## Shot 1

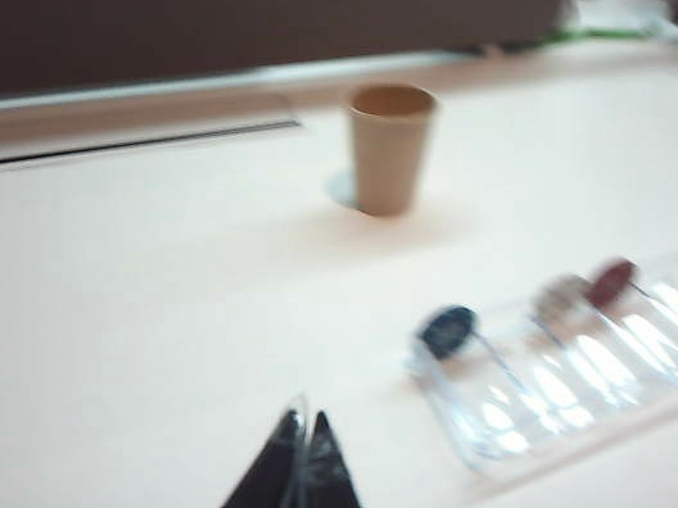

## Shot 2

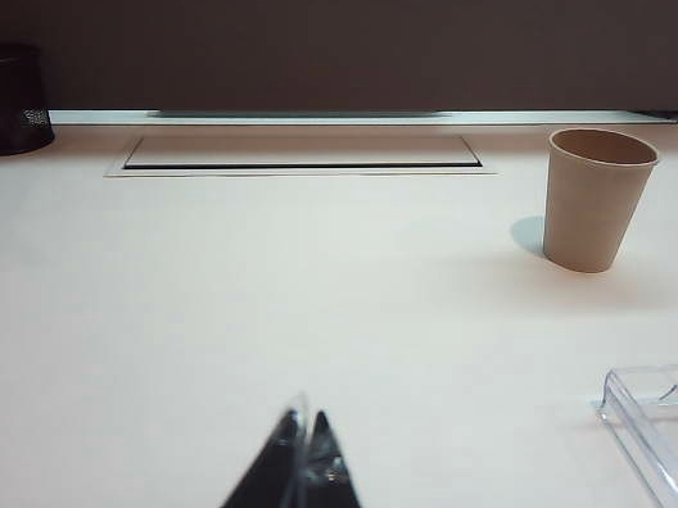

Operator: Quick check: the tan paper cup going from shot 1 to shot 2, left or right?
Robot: Right.
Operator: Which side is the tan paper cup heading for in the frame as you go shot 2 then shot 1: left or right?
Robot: Left.
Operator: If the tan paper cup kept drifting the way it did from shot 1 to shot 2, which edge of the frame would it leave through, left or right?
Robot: Right.
